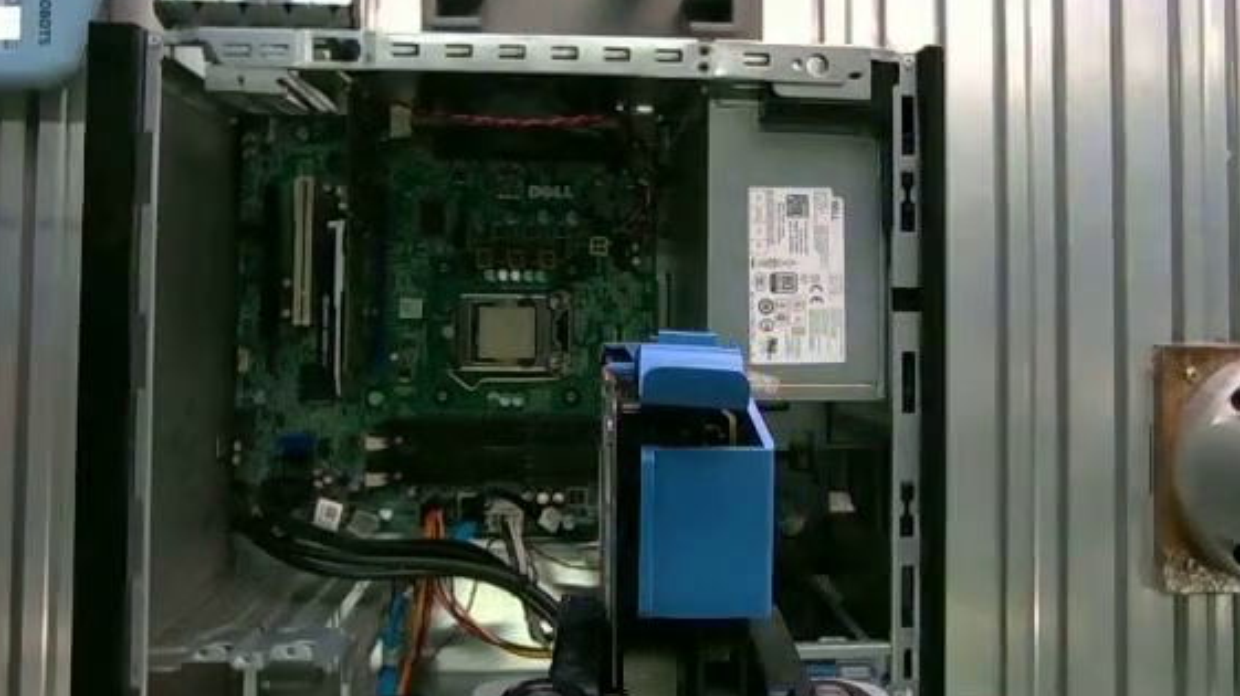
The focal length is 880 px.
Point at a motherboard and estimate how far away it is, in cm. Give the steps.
Position in the image: (443, 272)
Edge pixels: (239, 317), (652, 329)
Apparent size = √((652 - 239)² + (329 - 317)²) = 413 px
Real size ≈ 24.0 cm
Distance from the camera = focal length × real size / apparent size = 880 × 24.0 / 413 = 51.1 cm
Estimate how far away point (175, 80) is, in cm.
38.4
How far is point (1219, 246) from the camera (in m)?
0.56
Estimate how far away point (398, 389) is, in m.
0.51
